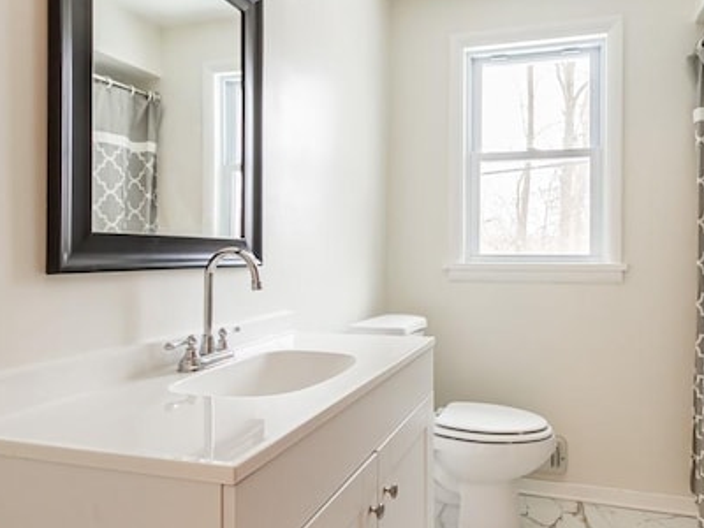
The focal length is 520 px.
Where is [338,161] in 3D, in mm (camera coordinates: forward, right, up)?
(2047, -40, 405)

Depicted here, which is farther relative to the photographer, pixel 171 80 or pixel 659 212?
pixel 659 212

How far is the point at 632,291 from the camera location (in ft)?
6.92

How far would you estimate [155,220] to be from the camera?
48.8 inches

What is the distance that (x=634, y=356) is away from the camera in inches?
83.2

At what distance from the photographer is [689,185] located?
200 centimetres

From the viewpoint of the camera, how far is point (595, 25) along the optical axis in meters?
2.12

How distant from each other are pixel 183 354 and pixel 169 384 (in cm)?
15

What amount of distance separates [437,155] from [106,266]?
1708 mm

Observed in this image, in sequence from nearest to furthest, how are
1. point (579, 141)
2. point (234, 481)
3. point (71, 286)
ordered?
point (234, 481) < point (71, 286) < point (579, 141)

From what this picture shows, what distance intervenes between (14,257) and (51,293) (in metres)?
0.09

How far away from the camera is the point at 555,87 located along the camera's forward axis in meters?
2.31

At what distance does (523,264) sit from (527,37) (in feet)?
3.42

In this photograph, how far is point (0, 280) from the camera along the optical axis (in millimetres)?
942

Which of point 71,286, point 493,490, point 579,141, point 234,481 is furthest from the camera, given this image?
point 579,141

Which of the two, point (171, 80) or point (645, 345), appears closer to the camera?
point (171, 80)

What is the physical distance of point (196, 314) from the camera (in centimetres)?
135

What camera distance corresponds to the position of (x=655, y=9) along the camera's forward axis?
203cm

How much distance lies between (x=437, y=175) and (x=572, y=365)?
1077 mm

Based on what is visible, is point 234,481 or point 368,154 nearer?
point 234,481

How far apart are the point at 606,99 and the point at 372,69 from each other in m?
1.06

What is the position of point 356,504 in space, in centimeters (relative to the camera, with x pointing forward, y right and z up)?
(106, 2, -48)

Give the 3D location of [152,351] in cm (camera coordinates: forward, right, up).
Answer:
(120, -42, -18)
